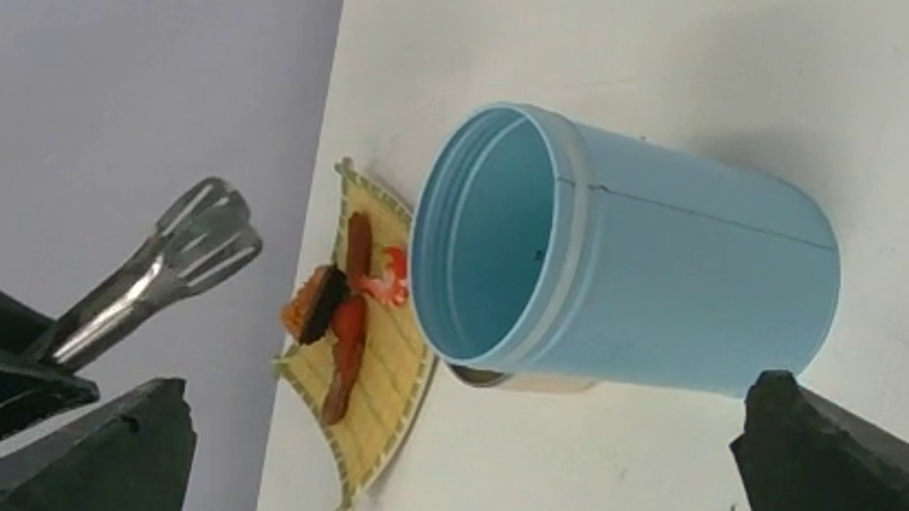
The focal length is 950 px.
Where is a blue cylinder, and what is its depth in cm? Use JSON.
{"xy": [623, 261], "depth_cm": 34.6}
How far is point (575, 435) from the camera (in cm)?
54.5
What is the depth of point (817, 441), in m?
0.118
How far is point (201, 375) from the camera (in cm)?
95.5
